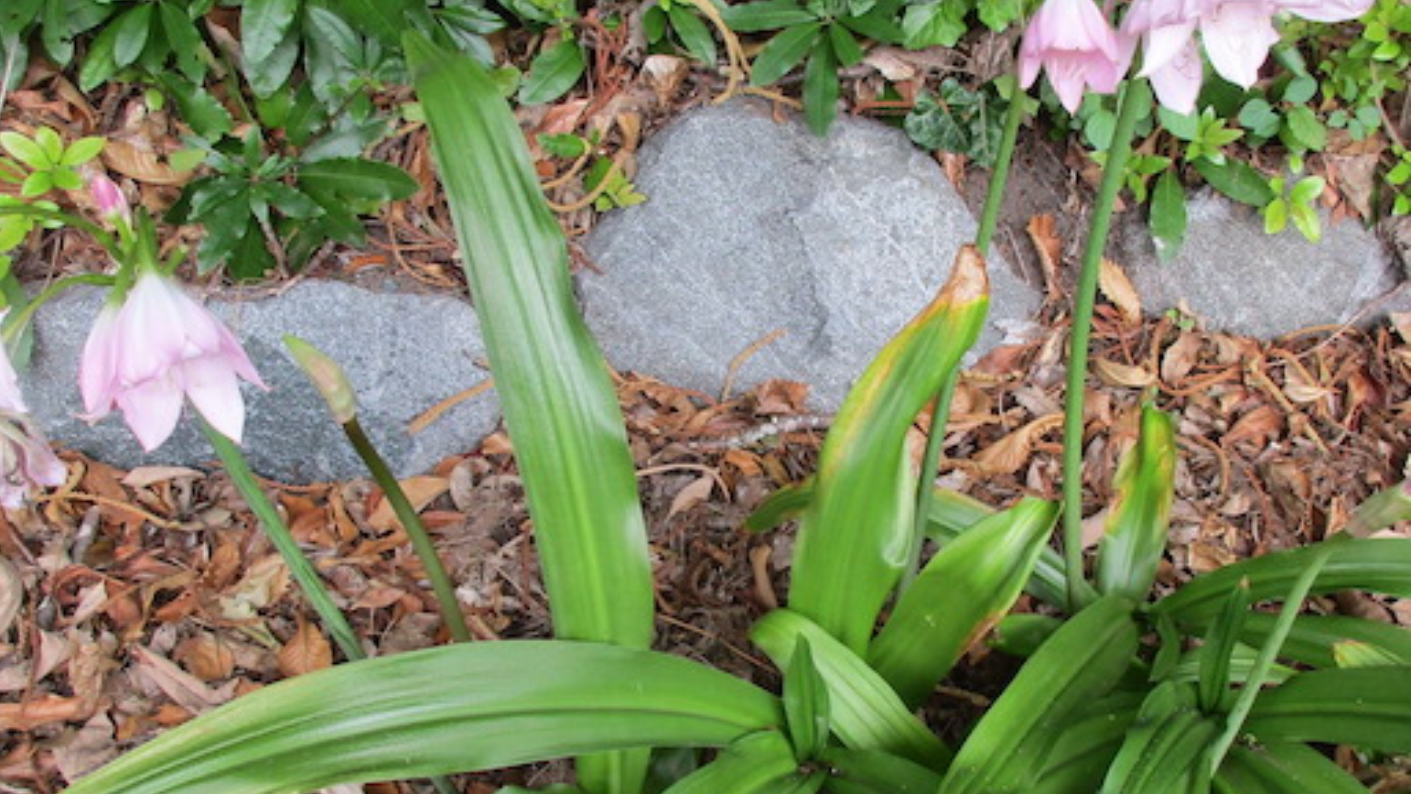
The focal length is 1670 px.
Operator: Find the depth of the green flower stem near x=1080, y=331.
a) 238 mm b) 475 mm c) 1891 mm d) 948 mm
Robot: d
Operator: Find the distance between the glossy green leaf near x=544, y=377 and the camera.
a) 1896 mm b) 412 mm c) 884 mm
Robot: c
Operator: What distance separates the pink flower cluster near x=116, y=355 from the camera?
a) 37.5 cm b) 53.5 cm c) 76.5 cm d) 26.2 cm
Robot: c
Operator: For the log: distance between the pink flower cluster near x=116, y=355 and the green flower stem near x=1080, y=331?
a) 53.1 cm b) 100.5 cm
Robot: a
